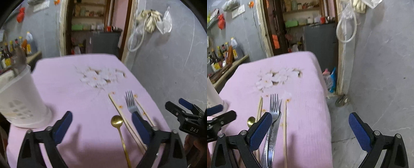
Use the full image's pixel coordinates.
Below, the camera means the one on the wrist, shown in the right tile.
[request] Could you check which is nearer to the camera, the table knife at pixel (273, 138) or the grey floor at pixel (345, 127)?
[reply] the table knife
[request] the steel fork at pixel (275, 110) further than 4 inches from cam
Reply YES or NO.
[reply] YES
[request] Check whether the distance from the camera to the point at (282, 153) is below 3.4 inches. Reply YES or NO.
[reply] NO
[request] I want to know how far the point at (241, 30) is from the camera.
[reply] about 23.1 inches
[request] Relative to the camera, is the point at (359, 135) nearer than the point at (247, 129)? Reply YES or NO.
[reply] YES
[request] What distance is the point at (240, 94) from the camera at?
[reply] about 10.3 inches
